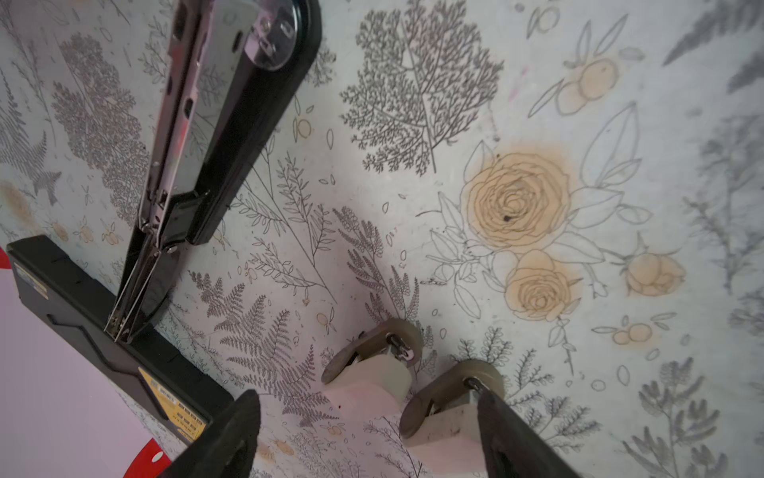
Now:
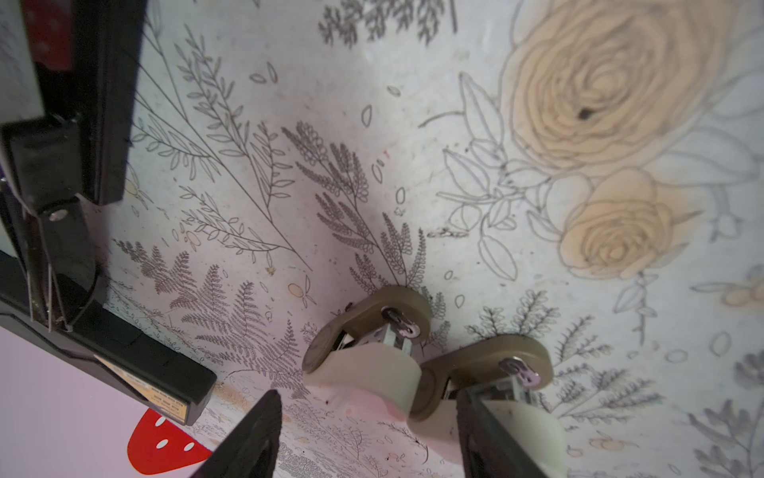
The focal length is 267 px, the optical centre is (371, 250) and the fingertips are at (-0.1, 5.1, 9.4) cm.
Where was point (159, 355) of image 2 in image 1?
[191, 374]
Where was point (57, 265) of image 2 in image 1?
[151, 284]
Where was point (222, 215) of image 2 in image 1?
[279, 259]
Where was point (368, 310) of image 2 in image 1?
[376, 335]
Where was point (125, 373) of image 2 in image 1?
[160, 386]
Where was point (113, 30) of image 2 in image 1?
[247, 151]
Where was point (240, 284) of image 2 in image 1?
[279, 312]
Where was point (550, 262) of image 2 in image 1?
[501, 306]
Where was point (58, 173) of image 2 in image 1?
[182, 223]
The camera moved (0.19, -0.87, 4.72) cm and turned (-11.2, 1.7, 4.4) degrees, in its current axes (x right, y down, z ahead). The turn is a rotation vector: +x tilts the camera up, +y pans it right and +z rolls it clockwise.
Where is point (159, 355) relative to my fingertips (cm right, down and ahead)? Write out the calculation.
In image 1: (191, 374)
Lens distortion: small
Corrected for the turn = (191, 374) rotated by (11.2, -1.7, -4.4) degrees = (200, 330)
Shift in x = 200 − 159 = 41 px
Pixels from centre = 200 − 371 = -171 px
Depth = (focal length × move right − pixels from centre × move ahead) ÷ shift = (267 × 0.19 − (-171) × 4.72) ÷ 41 = (50.73 − (-807.12)) ÷ 41 = 857.85 ÷ 41 = 20.9 cm
Right of the camera ≈ -16.6 cm
Down from the camera ≈ 7.7 cm
From the fingertips = (right, down, depth) − fingertips = (-16.6, 7.7, 20.9) − (-0.1, 5.1, 9.4) = (-16.5, 2.6, 11.5) cm
Is that point where the fingertips would close? no
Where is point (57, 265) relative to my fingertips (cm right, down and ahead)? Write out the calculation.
In image 1: (151, 284)
Lens distortion: small
Corrected for the turn = (151, 284) rotated by (11.2, -1.7, -4.4) degrees = (141, 249)
Shift in x = 141 − 57 = 84 px
Pixels from centre = 141 − 371 = -230 px
Depth = (focal length × move right − pixels from centre × move ahead) ÷ shift = (267 × 0.19 − (-230) × 4.72) ÷ 84 = (50.73 − (-1085.6)) ÷ 84 = 1136.33 ÷ 84 = 13.5 cm
Right of the camera = (x − centre x) × depth ÷ focal length = (57 − 371) × 13.5 ÷ 267 = -15.9 cm
Down from the camera = (y − centre y) × depth ÷ focal length = (265 − 250) × 13.5 ÷ 267 = 0.8 cm
From the fingertips = (right, down, depth) − fingertips = (-15.9, 0.8, 13.5) − (-0.1, 5.1, 9.4) = (-15.8, -4.3, 4.1) cm
Is that point where the fingertips would close? no
